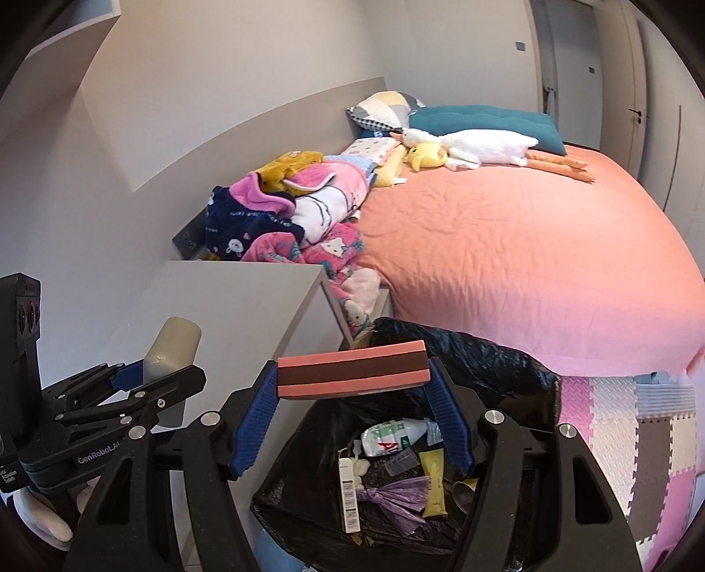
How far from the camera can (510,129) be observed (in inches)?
45.57

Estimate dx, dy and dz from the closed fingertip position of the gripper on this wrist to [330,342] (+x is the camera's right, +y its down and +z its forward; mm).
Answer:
(-42, 44, 345)

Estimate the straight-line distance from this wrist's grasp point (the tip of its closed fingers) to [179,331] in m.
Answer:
0.126

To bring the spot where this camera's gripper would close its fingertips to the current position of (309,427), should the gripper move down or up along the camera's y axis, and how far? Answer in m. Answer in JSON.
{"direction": "down", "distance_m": 0.151}

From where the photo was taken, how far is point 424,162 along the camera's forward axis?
1.188 m

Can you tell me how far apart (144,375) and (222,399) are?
172 mm

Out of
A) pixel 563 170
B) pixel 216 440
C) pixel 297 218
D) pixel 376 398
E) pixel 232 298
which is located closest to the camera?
pixel 216 440

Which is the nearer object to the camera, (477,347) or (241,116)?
(477,347)

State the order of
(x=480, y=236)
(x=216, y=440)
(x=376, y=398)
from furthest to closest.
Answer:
1. (x=480, y=236)
2. (x=376, y=398)
3. (x=216, y=440)

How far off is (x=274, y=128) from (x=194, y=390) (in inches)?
42.39

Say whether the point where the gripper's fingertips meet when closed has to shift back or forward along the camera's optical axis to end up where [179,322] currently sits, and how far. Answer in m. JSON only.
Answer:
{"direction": "forward", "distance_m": 0.035}

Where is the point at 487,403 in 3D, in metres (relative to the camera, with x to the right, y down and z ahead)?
(0.236, 0.188, 0.408)

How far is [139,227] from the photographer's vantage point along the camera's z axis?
0.503 m

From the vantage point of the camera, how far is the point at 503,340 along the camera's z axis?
0.740 meters

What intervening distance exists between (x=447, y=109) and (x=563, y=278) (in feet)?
4.915

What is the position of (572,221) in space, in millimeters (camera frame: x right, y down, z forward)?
(825, -284, 744)

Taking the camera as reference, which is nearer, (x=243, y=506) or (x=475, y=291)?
(x=243, y=506)

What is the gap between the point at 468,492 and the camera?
0.339m

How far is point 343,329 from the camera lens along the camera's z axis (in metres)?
0.520

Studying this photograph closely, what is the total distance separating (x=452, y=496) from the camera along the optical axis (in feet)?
1.181

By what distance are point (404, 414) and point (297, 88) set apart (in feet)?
4.415

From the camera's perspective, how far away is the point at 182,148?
56.7 centimetres

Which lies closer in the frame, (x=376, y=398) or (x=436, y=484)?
(x=436, y=484)

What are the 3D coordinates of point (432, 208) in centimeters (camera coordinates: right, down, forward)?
(30.0, -33.9, 96.8)

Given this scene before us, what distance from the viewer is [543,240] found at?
0.730m

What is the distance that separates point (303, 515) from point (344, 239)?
0.690 m

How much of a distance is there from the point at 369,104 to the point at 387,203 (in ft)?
3.168
